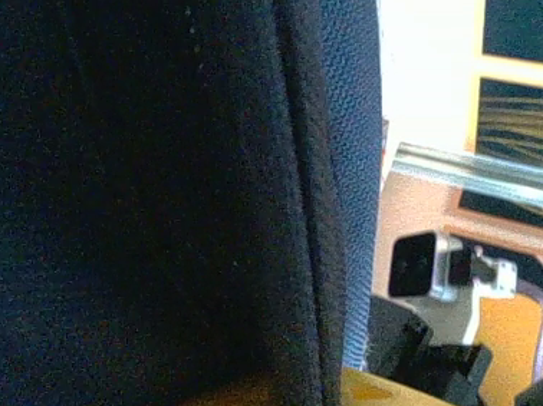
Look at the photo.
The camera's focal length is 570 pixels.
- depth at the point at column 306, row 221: 6cm
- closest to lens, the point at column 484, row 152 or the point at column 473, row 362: the point at column 473, row 362
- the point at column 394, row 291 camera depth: 35cm
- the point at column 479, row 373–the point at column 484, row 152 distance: 63cm
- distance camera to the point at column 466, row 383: 28cm
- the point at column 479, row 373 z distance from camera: 29cm
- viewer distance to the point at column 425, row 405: 8cm
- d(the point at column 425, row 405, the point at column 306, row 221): 3cm
